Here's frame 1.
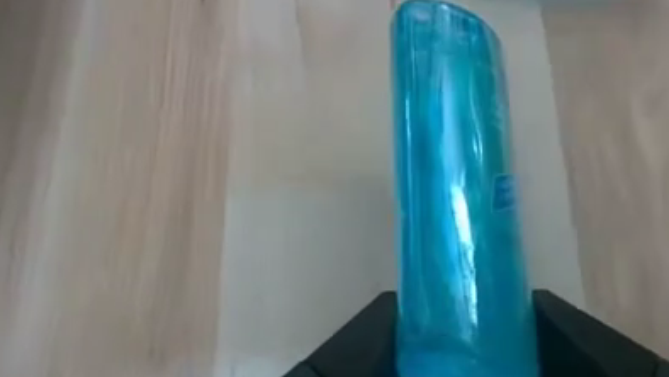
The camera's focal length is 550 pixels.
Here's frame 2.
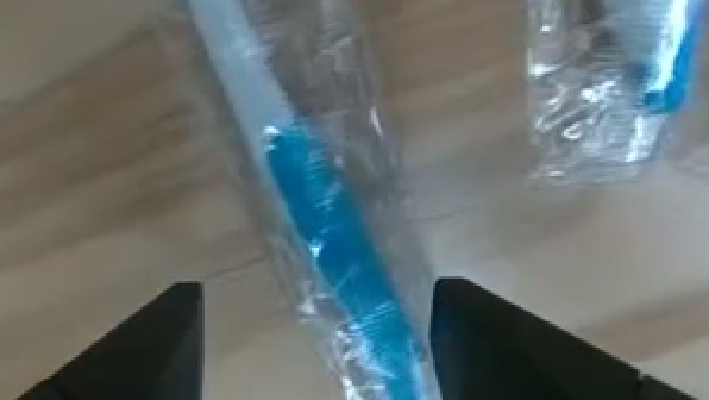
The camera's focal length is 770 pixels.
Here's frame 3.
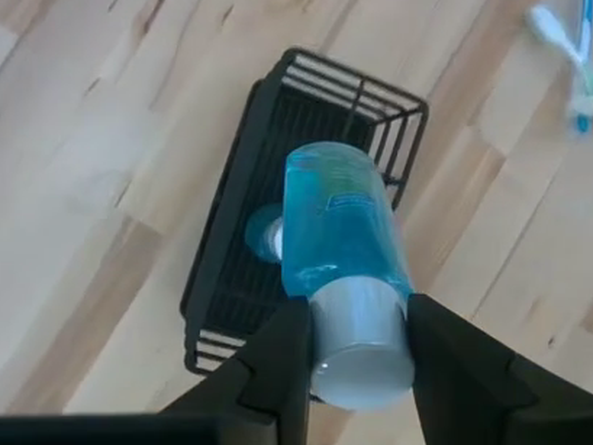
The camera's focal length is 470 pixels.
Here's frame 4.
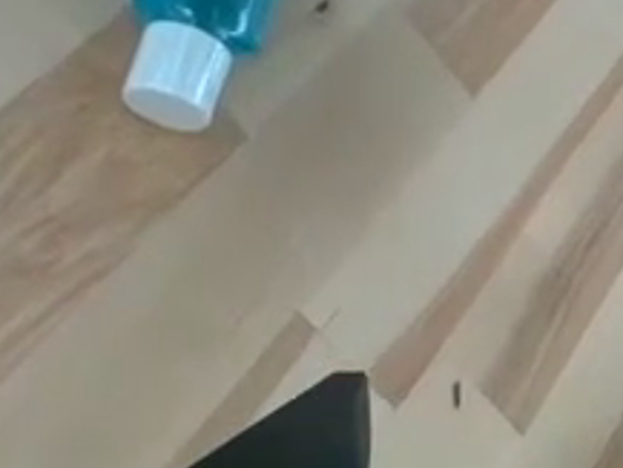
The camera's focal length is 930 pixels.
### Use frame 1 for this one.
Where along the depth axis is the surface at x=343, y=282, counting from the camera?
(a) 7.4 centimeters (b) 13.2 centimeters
b

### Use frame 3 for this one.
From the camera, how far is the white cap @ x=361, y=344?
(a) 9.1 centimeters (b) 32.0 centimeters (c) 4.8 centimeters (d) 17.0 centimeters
a

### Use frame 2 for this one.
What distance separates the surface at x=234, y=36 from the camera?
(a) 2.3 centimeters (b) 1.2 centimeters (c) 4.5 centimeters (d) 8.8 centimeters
d

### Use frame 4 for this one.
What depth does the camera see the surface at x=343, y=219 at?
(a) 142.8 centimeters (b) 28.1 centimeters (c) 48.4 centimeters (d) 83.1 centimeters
b

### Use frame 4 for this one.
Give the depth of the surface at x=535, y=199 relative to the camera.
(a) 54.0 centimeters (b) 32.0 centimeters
b

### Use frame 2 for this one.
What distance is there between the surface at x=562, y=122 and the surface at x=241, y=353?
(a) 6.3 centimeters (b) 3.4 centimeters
a

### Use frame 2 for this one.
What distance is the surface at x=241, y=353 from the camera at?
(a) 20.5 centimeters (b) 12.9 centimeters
b

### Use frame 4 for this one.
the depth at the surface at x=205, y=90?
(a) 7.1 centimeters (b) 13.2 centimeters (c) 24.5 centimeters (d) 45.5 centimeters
c

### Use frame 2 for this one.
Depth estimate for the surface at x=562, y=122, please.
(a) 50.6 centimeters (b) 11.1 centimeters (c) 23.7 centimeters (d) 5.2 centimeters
b

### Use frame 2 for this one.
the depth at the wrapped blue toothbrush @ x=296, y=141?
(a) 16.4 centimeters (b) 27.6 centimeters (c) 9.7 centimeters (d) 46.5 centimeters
c

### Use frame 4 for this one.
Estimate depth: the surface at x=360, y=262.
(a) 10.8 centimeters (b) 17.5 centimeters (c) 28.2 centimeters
c

